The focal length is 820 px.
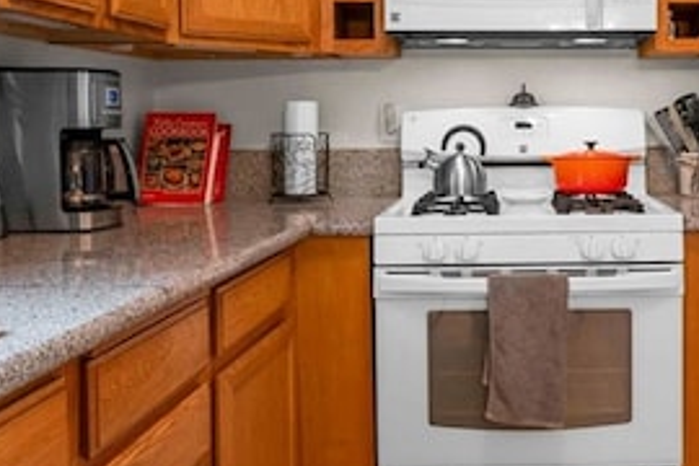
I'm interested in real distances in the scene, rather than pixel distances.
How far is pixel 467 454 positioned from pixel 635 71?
52.6 inches

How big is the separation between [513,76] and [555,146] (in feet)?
1.02

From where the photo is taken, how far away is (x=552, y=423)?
2.02 meters

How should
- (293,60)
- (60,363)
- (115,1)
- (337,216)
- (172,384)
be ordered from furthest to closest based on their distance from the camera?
(293,60), (337,216), (115,1), (172,384), (60,363)

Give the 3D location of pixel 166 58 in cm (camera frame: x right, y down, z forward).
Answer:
(-58, -59, 286)

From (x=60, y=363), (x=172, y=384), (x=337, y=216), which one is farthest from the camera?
(x=337, y=216)

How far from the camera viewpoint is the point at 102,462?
4.18 feet

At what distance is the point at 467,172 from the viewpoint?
2.35 meters

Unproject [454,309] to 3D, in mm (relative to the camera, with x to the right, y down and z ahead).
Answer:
(271, 190, 2097)

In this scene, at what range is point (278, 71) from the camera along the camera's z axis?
9.35 feet

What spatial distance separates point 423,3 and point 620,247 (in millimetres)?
920

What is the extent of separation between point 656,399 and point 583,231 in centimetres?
47

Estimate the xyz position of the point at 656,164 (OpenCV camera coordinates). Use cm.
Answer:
(102, -22, 260)

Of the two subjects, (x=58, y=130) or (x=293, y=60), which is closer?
(x=58, y=130)

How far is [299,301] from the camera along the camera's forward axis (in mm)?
2225

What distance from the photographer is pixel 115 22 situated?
6.47 ft

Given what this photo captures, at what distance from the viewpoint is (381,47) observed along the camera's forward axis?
250 centimetres

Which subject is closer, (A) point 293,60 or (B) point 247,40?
(B) point 247,40

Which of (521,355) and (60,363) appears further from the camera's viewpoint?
(521,355)

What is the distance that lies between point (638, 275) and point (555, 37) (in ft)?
2.84

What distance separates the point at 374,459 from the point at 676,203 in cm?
111

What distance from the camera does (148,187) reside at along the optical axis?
2.75 metres

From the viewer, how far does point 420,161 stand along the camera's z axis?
261 centimetres
